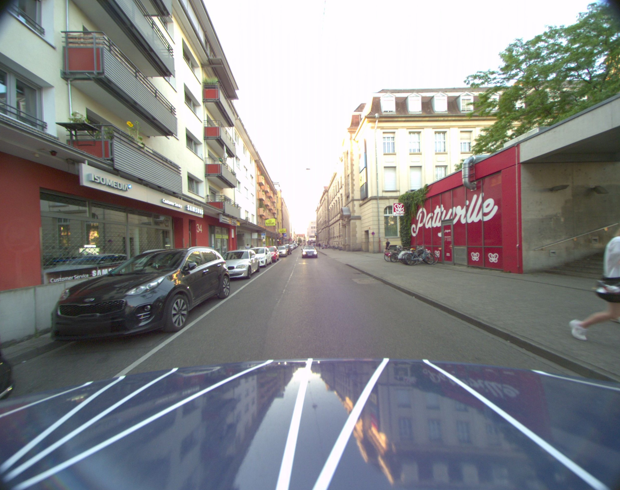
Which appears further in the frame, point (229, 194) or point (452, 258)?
point (229, 194)

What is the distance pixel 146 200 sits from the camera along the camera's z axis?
8.73 metres

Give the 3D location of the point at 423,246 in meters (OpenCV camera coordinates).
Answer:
(7.84, 0.09, 15.51)

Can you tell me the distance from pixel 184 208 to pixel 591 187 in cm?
1734

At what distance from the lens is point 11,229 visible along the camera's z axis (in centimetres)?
557

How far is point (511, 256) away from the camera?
8.91m

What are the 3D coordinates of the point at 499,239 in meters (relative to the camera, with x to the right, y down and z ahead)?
(8.01, -0.25, 9.50)

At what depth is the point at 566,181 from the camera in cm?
843

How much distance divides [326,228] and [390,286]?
63.5 meters

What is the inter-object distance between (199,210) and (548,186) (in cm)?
1612

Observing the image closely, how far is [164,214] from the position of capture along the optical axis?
11744 millimetres

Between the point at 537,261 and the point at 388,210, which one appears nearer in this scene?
the point at 537,261

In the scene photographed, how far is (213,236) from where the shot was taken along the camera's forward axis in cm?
1889

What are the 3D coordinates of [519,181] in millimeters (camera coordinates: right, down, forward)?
(7881, -2404, 8487)

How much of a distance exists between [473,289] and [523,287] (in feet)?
4.86

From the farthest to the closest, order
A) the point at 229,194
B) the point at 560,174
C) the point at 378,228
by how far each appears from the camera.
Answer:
the point at 378,228 → the point at 229,194 → the point at 560,174

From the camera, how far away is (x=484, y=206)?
10.2 meters

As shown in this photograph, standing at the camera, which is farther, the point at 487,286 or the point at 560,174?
the point at 560,174

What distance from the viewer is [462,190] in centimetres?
1160

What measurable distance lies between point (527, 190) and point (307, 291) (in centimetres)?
897

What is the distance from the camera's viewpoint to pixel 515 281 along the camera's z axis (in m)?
7.68

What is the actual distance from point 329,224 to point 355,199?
3338cm

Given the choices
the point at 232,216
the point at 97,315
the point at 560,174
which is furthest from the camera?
the point at 232,216
